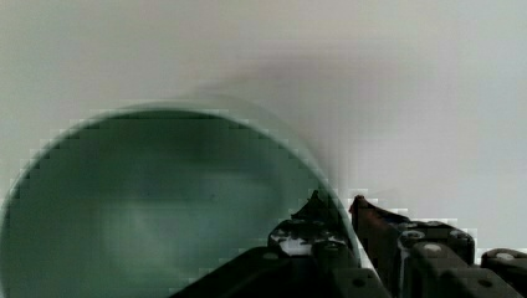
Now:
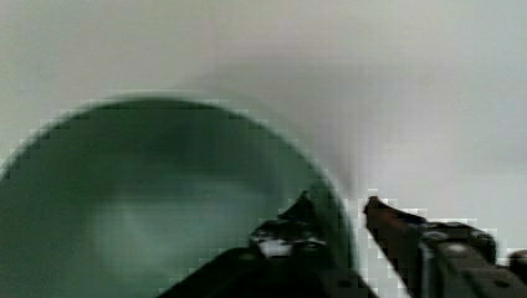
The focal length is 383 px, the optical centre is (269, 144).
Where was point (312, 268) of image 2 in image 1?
on the gripper
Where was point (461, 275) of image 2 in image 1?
on the gripper
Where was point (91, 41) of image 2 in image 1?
out of view
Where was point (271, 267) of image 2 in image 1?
on the gripper
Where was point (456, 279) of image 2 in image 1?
on the gripper
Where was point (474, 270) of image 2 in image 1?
on the gripper
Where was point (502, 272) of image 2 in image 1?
on the gripper
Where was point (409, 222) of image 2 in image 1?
on the gripper
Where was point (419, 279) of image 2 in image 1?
on the gripper
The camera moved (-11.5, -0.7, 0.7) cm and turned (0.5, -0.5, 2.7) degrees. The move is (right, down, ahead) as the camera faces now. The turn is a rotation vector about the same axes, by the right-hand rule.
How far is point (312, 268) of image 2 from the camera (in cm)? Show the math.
Match in image 1: it moves with the camera, so can't triangulate
Estimated depth ≈ 9.9 cm
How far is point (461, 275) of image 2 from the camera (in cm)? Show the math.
Match in image 1: it moves with the camera, so can't triangulate
Estimated depth ≈ 9.1 cm
